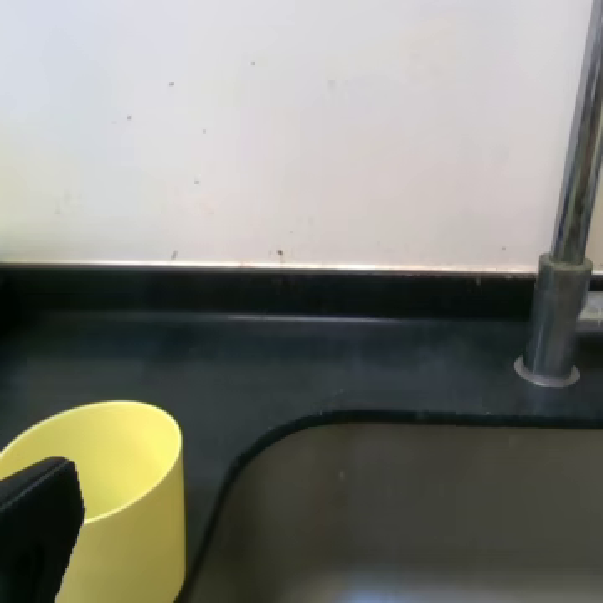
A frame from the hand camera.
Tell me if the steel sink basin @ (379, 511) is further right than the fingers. yes
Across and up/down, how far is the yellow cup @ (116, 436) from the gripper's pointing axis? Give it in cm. 11.2 cm left, 10.2 cm down
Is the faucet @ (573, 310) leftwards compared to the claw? no
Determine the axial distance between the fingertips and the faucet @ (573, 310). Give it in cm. around 28.0 cm
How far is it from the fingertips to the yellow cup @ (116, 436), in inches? around 7.8 in
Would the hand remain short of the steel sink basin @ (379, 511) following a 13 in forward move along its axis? no
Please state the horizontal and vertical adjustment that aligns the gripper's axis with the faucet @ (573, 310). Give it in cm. 15.9 cm right, 11.3 cm down
